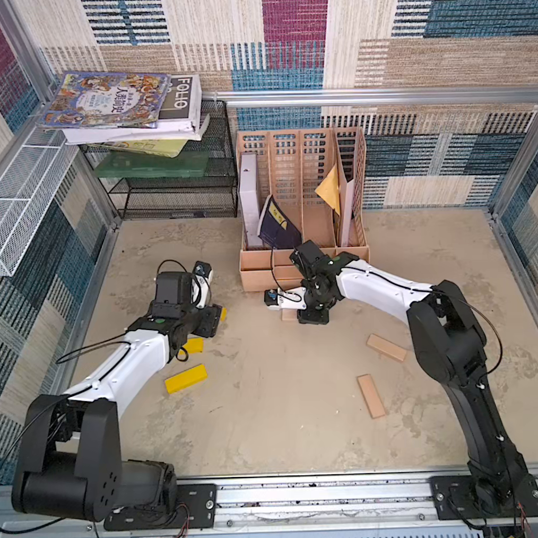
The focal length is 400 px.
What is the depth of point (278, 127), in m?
1.04
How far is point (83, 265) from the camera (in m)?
1.11
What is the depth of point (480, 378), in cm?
61.5
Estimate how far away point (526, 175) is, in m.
1.13
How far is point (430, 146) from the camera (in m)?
1.11
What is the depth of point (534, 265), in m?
1.10
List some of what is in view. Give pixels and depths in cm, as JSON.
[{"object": "green folder on shelf", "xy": [192, 164], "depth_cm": 106.0}, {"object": "yellow paper sheet", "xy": [329, 188], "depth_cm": 92.3}, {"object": "white folder in organizer", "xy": [249, 184], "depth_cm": 100.2}, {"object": "pink desk file organizer", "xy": [293, 184], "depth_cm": 119.0}, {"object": "colourful illustrated book", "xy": [90, 104], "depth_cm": 81.9}, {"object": "black and white Folio book", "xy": [181, 118], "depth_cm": 81.7}]
